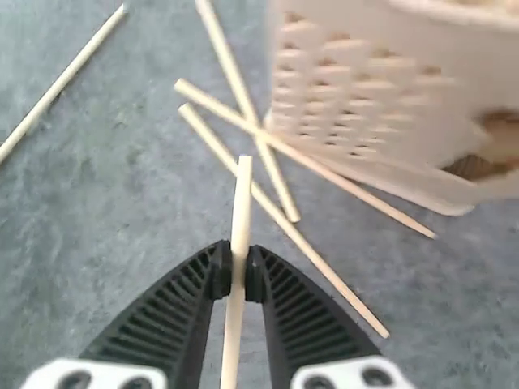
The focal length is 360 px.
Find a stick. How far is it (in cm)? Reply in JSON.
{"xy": [188, 89], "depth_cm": 24.8}
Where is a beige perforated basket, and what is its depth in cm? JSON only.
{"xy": [395, 91], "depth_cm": 12.8}
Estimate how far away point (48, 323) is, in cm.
22.2
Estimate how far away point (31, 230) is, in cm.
23.2
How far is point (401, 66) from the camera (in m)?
0.114
